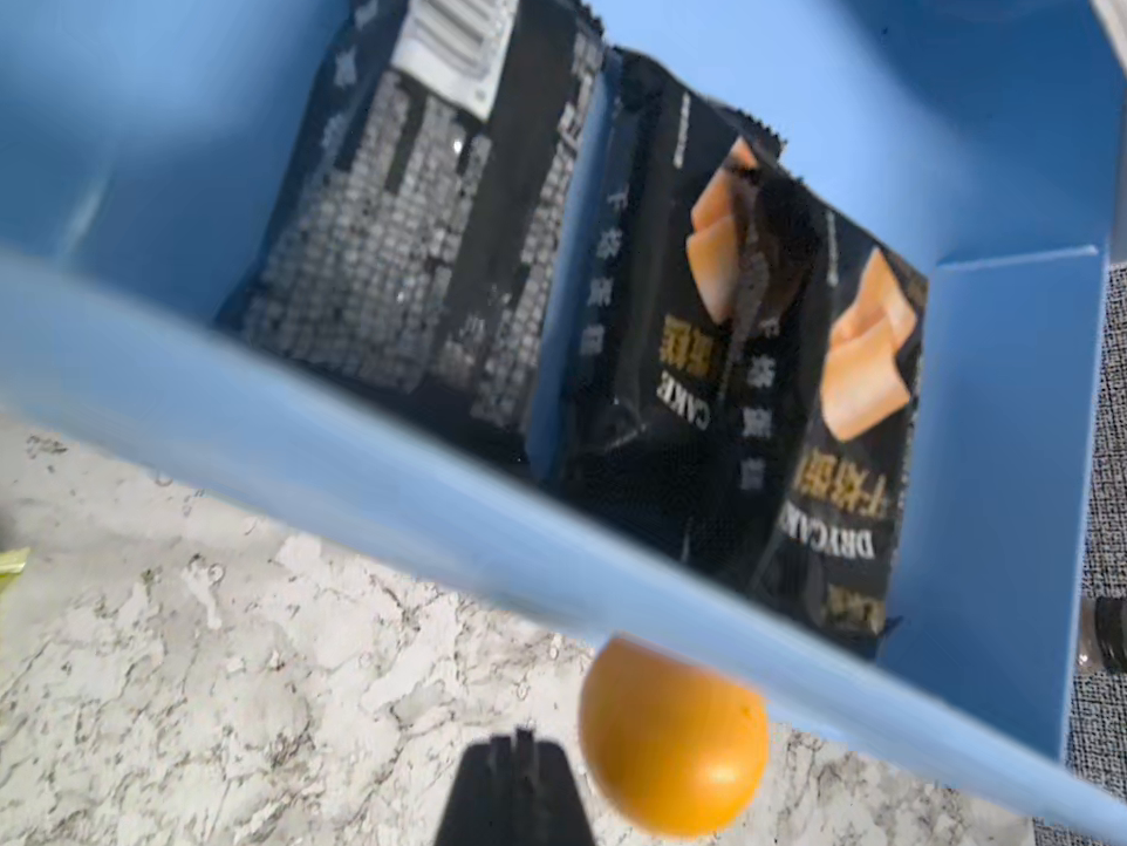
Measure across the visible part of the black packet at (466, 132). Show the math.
Real size ≈ 3.5 cm
Endpoints: (311, 98), (575, 157)
Size in the image = √((575 − 311)² + (157 − 98)²) = 271 px
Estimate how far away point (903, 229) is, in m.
0.186
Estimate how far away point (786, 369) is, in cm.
11.8
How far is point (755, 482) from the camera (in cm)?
11.4
